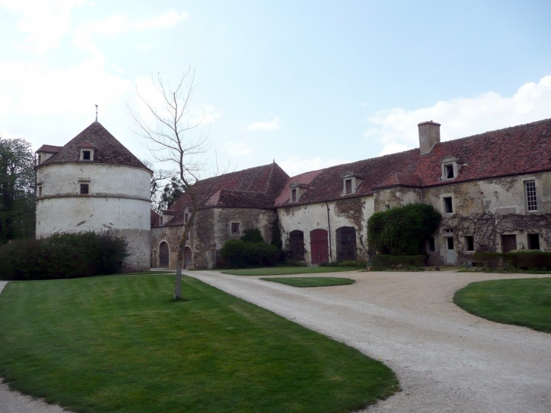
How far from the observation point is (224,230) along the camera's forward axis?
1380 inches

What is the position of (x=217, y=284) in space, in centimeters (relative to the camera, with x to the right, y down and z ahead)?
(-234, 313, 1887)

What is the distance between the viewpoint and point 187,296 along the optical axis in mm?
14748

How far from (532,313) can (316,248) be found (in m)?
24.4

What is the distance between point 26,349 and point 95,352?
4.95 feet

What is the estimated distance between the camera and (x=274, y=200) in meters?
38.7

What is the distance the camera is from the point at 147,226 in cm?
3412

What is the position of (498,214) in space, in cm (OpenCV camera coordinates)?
(1193, 41, 2515)

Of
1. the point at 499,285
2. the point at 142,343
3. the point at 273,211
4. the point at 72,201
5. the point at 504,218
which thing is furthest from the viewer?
the point at 273,211

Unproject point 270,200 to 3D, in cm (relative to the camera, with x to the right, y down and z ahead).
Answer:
(-43, -49, 3841)

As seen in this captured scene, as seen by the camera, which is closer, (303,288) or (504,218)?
(303,288)

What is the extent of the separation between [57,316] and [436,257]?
22023 mm

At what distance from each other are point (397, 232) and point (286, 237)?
11692 mm

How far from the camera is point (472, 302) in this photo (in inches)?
477

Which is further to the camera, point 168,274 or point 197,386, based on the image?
point 168,274

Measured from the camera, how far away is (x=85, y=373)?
667 cm

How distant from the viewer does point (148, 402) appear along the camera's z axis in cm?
548

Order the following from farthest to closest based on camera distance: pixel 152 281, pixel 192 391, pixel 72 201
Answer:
pixel 72 201, pixel 152 281, pixel 192 391

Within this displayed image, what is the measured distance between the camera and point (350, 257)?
1256 inches

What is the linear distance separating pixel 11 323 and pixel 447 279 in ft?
48.2

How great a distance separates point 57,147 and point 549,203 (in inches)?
1221

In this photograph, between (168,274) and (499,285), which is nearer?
(499,285)

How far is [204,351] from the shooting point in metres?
7.58
